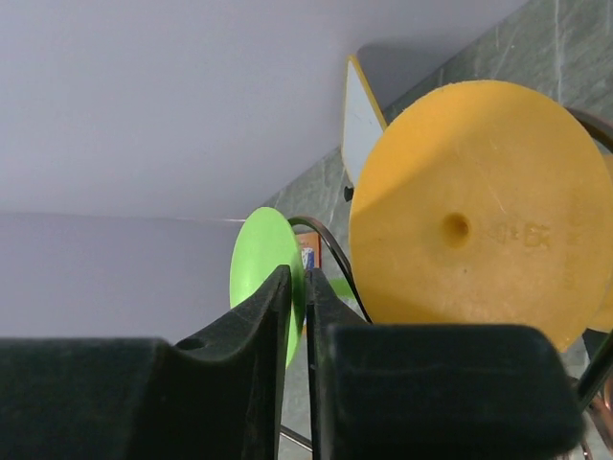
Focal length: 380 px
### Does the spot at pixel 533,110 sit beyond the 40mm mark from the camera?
yes

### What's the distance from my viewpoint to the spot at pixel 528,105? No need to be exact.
81mm

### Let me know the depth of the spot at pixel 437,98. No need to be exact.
101mm

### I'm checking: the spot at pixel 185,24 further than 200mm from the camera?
yes

